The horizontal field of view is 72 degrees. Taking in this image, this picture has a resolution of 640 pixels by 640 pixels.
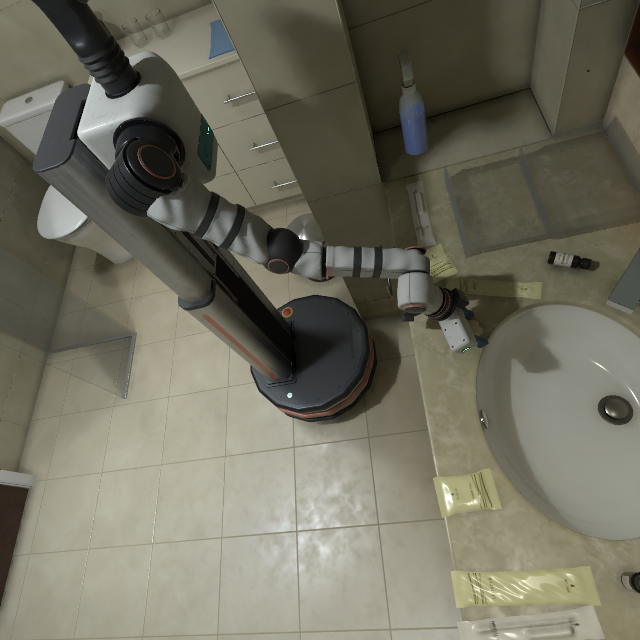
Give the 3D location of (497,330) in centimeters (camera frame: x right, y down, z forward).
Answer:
(40.0, 2.4, 99.2)

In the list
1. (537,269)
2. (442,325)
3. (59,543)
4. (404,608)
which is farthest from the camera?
(59,543)

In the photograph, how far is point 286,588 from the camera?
1.592 metres

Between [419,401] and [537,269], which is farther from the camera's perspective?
[419,401]

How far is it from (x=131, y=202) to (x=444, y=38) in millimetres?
913

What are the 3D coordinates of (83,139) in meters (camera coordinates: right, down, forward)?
(-0.395, -0.301, 0.734)

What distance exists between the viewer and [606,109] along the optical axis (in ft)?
3.571

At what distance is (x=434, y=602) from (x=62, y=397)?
2.001 meters

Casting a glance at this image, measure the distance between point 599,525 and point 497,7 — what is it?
1.165 m

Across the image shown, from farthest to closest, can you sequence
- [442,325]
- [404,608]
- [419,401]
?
[419,401] > [404,608] > [442,325]

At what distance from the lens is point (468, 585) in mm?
776

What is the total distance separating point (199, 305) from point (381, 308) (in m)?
0.940

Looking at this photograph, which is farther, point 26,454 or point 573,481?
point 26,454

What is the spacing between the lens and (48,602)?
1.832 meters

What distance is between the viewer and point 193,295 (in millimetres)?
1140

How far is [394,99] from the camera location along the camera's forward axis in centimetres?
125.9

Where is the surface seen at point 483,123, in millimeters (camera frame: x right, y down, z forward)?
(463, -556, 1246)

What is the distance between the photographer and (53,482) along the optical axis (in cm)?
208.9

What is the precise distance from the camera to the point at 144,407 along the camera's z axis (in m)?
2.129

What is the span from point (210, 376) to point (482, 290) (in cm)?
144.5

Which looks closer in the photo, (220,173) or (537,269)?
(537,269)

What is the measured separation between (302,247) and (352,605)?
131.1 centimetres

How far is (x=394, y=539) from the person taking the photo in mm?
1561
